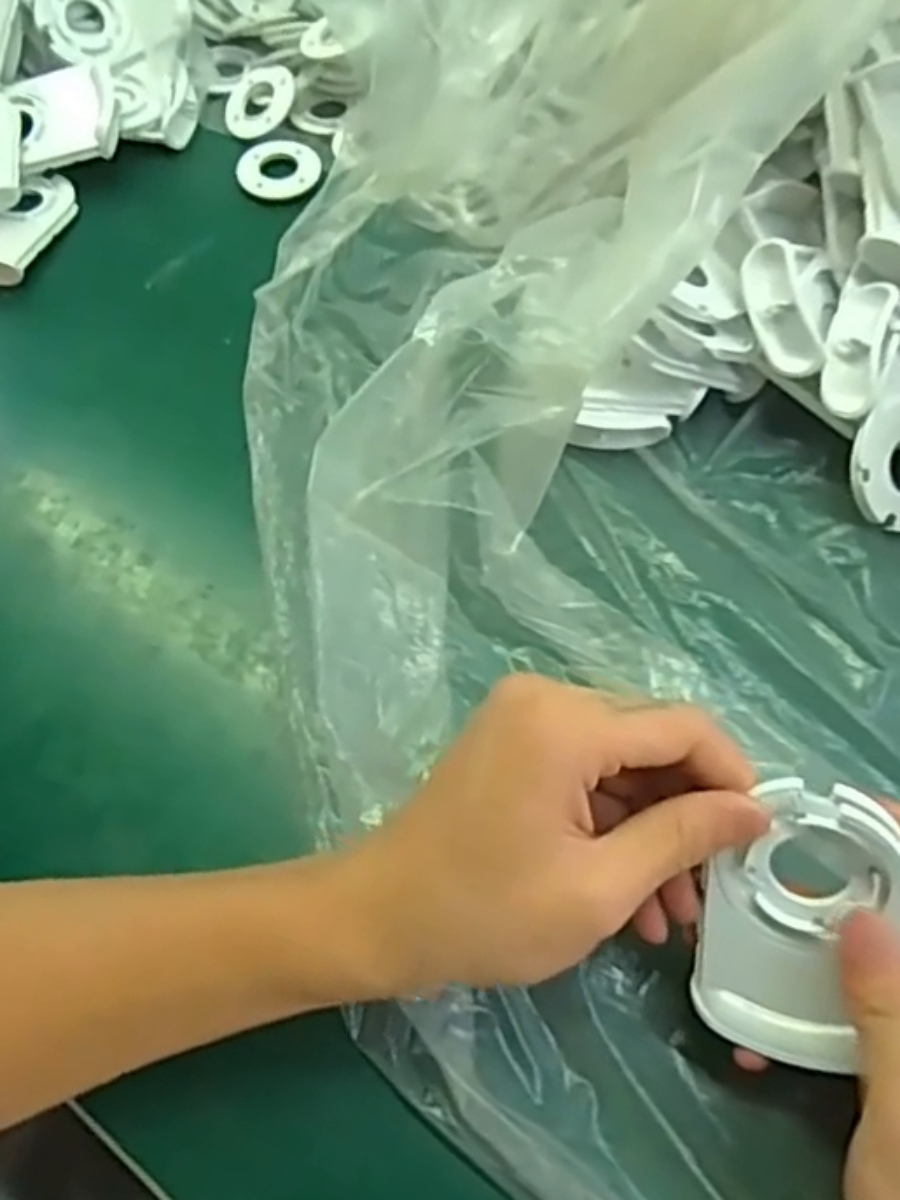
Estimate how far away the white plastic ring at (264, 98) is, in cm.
55.0
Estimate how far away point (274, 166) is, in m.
0.530
